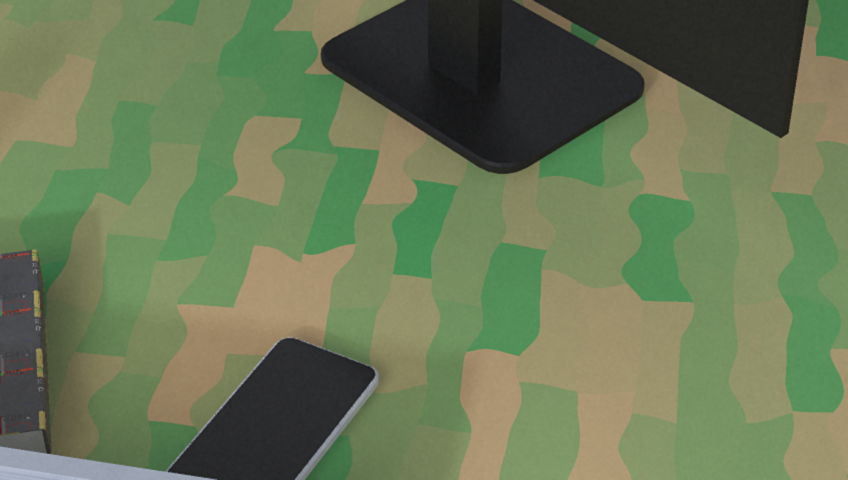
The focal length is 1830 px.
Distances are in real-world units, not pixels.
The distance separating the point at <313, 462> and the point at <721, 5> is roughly 0.4 m.
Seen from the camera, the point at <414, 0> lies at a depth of 1.5 m.
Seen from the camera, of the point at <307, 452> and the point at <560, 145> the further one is the point at <560, 145>.
